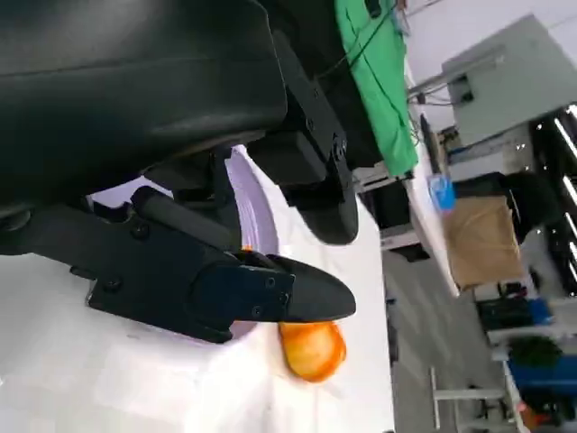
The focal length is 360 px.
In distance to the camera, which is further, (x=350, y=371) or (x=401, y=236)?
(x=401, y=236)

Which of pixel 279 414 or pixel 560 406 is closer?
pixel 279 414

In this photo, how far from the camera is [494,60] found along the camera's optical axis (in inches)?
49.30

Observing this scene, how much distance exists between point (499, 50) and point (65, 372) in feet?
4.95

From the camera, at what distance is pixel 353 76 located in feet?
2.44

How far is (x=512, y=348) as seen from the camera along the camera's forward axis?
5.21 m

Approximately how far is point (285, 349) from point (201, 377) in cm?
11.5

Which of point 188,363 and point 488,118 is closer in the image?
point 188,363

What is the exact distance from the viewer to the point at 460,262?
1254 mm

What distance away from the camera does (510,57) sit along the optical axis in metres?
1.23

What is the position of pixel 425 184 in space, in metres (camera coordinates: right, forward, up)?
(0.449, 1.210, 0.114)

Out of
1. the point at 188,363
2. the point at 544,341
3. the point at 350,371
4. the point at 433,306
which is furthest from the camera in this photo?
the point at 544,341

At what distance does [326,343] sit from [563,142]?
19.831ft

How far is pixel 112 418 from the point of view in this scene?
21.3 centimetres

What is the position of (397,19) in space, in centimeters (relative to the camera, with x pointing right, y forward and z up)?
(40.0, 135.6, 76.8)

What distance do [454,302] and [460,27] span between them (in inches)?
160.68

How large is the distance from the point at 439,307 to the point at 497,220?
3217 mm

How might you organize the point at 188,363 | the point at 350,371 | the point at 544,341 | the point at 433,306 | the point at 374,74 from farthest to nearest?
1. the point at 544,341
2. the point at 433,306
3. the point at 374,74
4. the point at 350,371
5. the point at 188,363

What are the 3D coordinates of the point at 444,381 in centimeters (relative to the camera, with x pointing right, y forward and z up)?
(146.1, 339.3, -157.9)

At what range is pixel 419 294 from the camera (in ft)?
11.64

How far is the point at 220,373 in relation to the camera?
0.971ft

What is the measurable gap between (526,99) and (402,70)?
0.39m

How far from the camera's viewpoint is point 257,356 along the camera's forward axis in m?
0.34
